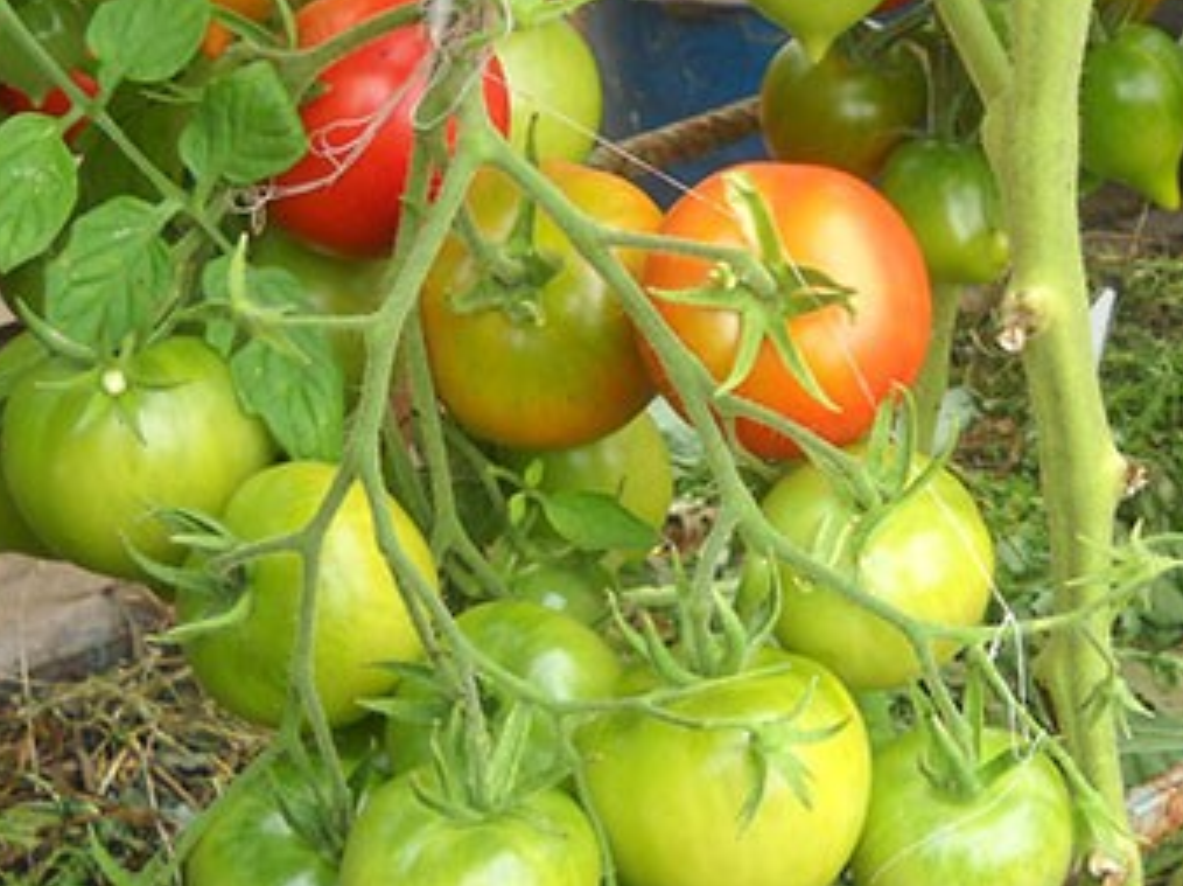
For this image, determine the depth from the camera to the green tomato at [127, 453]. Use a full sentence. The distance from the camera to the green tomato at [127, 453] is 105.2cm.
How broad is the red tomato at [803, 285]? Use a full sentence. The red tomato at [803, 285] has a width of 6.9cm.
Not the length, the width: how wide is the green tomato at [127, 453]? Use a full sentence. Width-wise, the green tomato at [127, 453] comes in at 5.6cm.
